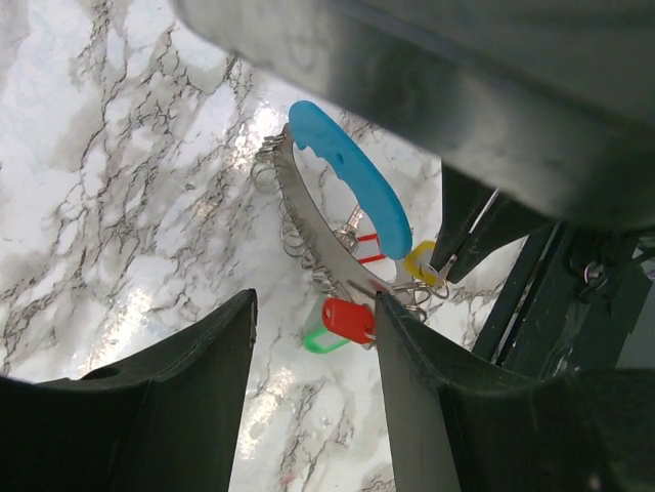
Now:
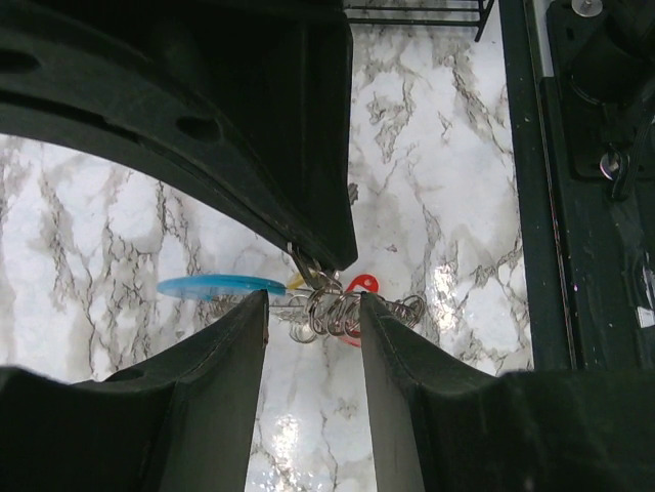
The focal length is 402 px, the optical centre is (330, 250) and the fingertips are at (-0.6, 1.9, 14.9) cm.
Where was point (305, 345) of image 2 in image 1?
[295, 262]
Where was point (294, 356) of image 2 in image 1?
[282, 270]
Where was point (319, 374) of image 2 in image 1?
[295, 297]
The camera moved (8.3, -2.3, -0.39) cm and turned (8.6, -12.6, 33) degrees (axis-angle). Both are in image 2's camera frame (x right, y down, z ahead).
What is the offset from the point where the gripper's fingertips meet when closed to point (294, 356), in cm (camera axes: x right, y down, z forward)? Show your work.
Match in image 1: (282, 270)
Lens distortion: small
Without the rotation = (282, 270) rotated by (-8.6, 12.6, -33) degrees = (402, 327)
Disparity in x = 402 - 294 = 108 px
Pixels from centre = 402 - 330 = 72 px
Depth = (focal length * move right - pixels from centre * move ahead) / disparity = (402 * 8.3 - 72 * (-0.39)) / 108 = (3336.6 - (-28.08)) / 108 = 3364.68 / 108 = 31.2 cm
Right of the camera = (x - centre x) * depth / focal length = (294 - 330) * 31.2 / 402 = -2.8 cm
Down from the camera = (y - centre y) * depth / focal length = (356 - 250) * 31.2 / 402 = 8.2 cm
From the fingertips = (right, down, depth) - fingertips = (-2.8, 8.2, 31.2) - (-0.6, 1.9, 14.9) = (-2.2, 6.3, 16.3) cm
Between the fingers? no
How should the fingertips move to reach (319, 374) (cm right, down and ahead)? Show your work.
Match in image 1: (295, 297)
Lens distortion: small
Without the rotation = (295, 297) rotated by (-8.6, 12.6, -33) degrees = (430, 344)
Disparity in x = 430 - 319 = 111 px
Pixels from centre = 430 - 330 = 100 px
Depth = (focal length * move right - pixels from centre * move ahead) / disparity = (402 * 8.3 - 100 * (-0.39)) / 111 = (3336.6 - (-39)) / 111 = 3375.6 / 111 = 30.4 cm
Right of the camera = (x - centre x) * depth / focal length = (319 - 330) * 30.4 / 402 = -0.8 cm
Down from the camera = (y - centre y) * depth / focal length = (374 - 250) * 30.4 / 402 = 9.4 cm
From the fingertips = (right, down, depth) - fingertips = (-0.8, 9.4, 30.4) - (-0.6, 1.9, 14.9) = (-0.2, 7.5, 15.5) cm
Between the fingers? no
